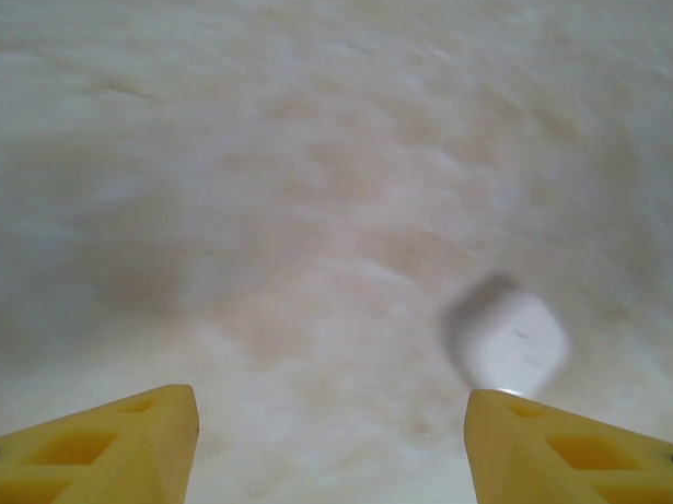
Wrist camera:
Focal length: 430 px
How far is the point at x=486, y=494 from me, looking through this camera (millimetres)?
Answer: 82 millimetres.
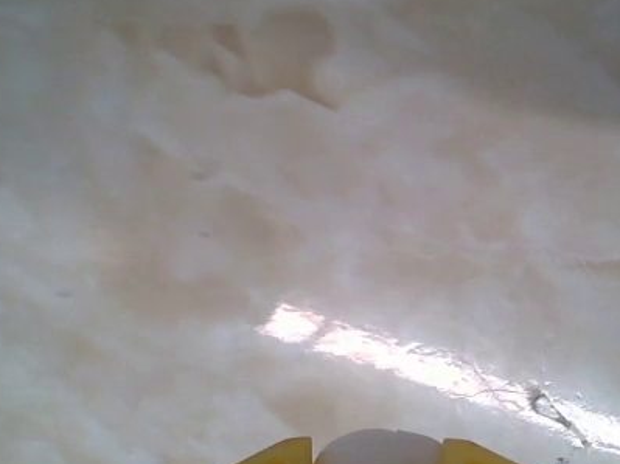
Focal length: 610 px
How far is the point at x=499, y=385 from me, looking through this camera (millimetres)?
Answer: 173 millimetres.
